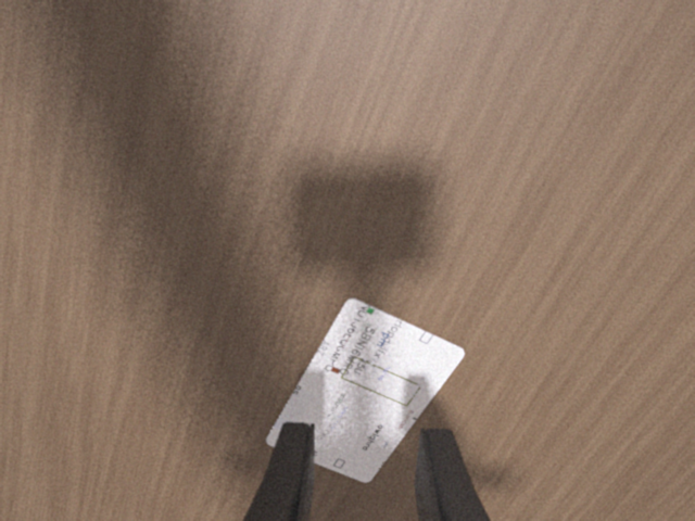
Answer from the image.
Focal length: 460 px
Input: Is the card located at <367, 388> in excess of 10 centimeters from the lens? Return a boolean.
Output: true
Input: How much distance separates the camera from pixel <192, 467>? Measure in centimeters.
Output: approximately 22.2 centimeters
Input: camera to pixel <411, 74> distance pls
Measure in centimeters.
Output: approximately 14.8 centimeters
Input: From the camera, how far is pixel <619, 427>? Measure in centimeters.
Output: approximately 20.4 centimeters
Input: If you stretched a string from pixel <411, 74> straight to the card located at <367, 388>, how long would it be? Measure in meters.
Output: approximately 0.125 meters
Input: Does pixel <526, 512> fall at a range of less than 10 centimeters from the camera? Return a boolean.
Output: false
